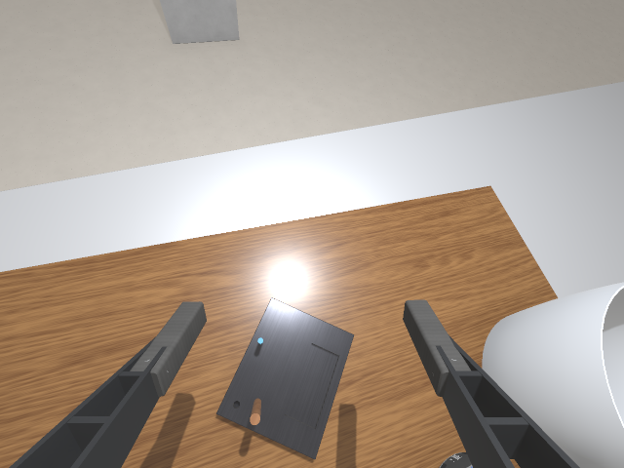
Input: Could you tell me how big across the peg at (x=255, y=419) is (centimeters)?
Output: 0.6
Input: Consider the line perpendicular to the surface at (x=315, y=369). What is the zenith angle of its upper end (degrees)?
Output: 0
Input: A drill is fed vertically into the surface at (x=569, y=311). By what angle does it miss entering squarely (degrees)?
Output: 87
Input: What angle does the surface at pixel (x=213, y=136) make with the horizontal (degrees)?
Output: 0
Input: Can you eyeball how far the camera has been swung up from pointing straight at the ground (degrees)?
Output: 26
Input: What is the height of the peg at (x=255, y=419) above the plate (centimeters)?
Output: 5.9
